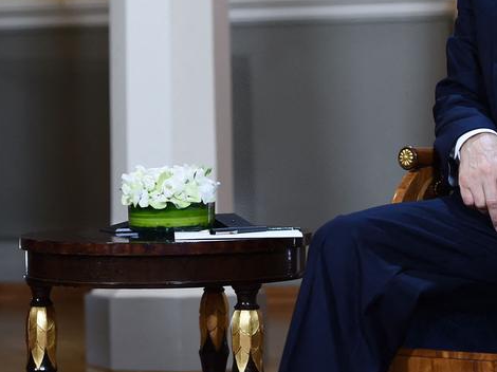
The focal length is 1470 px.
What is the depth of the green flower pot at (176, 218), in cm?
287.3
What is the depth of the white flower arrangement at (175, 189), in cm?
287.3
